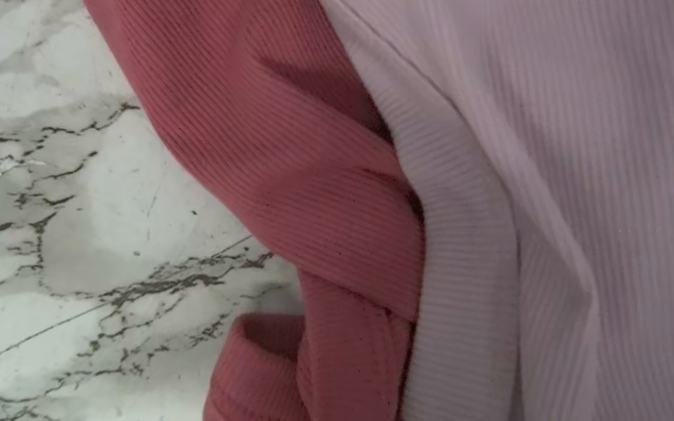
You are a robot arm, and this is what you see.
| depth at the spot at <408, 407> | 0.14 metres. |
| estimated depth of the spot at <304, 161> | 0.14 metres. |
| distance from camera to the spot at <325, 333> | 0.14 metres. |
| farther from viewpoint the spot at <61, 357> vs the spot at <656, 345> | The spot at <61, 357>. |
